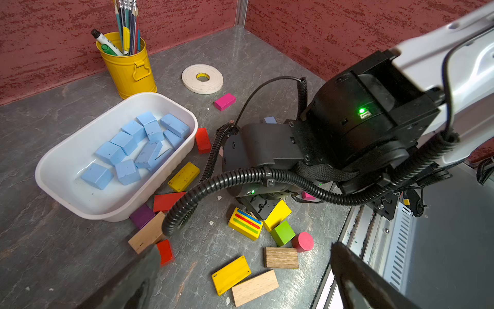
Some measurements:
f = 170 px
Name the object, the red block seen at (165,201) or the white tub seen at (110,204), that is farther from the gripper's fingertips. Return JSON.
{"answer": "white tub"}
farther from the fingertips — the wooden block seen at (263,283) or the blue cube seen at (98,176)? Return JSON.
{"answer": "blue cube"}
